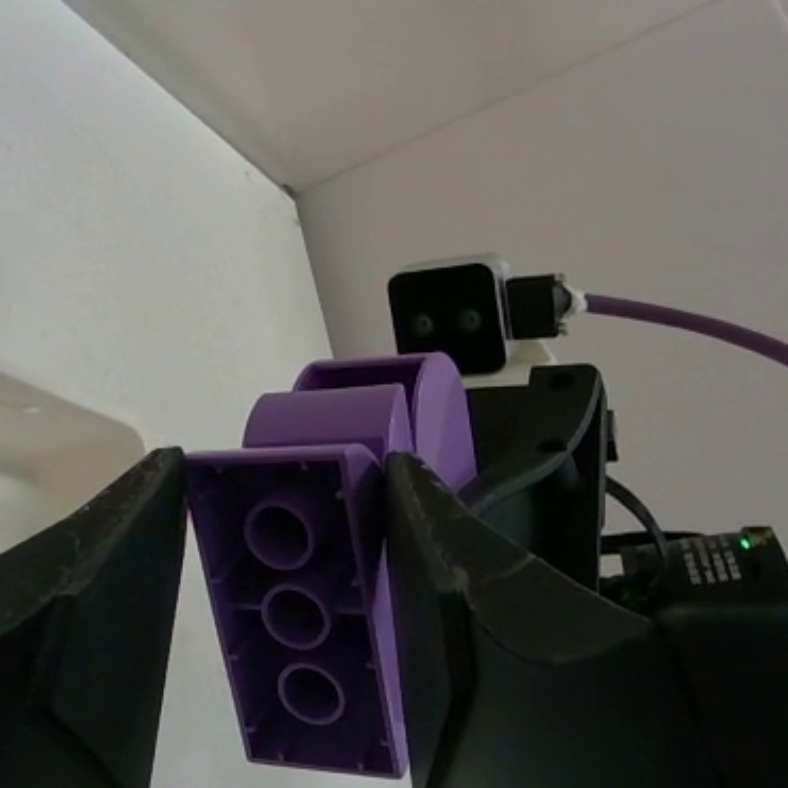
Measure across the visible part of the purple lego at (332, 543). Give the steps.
Real size ≈ 8.8 cm
Edge pixels: (332, 362), (332, 769)
Size in pixels = 769 − 362 = 407 px
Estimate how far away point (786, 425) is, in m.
0.697
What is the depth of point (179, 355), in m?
0.563
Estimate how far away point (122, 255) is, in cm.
53.8
